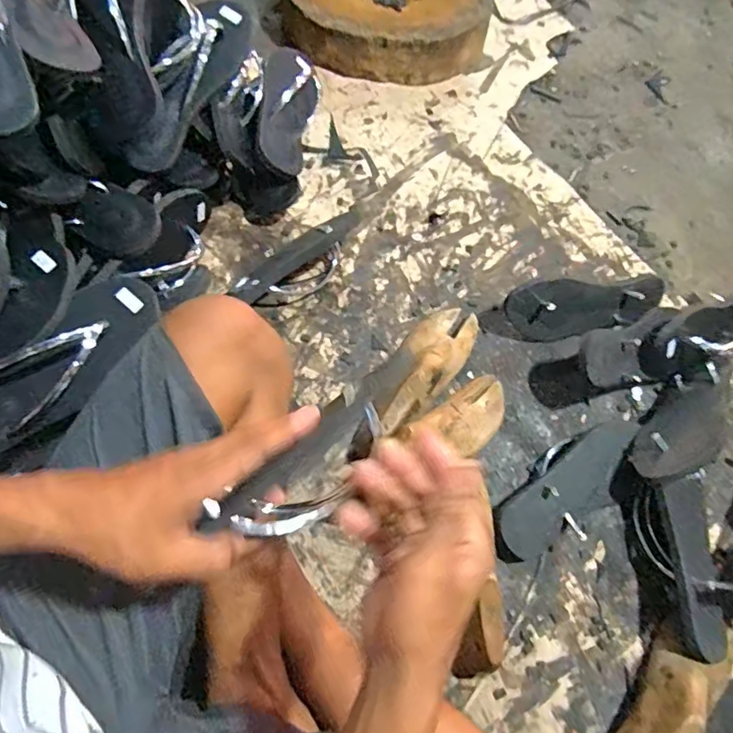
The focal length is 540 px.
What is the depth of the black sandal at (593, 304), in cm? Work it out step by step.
Endpoints: (505, 316), (664, 292)
Physical size ~ 21.9 cm
Size in the image = sqrt((664 - 505)**2 + (316 - 292)**2) = 161 px
Depth = focal length * physical size / size in the image = 540 * 21.9 / 161 = 73.5 cm
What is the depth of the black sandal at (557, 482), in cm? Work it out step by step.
Endpoints: (495, 531), (639, 426)
Physical size ~ 22.0 cm
Size in the image = sqrt((639 - 495)**2 + (531 - 426)**2) = 178 px
Depth = focal length * physical size / size in the image = 540 * 22.0 / 178 = 66.7 cm
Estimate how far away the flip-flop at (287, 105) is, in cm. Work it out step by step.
Endpoints: (296, 51), (277, 177)
Physical size ~ 18.1 cm
Size in the image = sqrt((296 - 277)**2 + (177 - 51)**2) = 127 px
Depth = focal length * physical size / size in the image = 540 * 18.1 / 127 = 77.0 cm
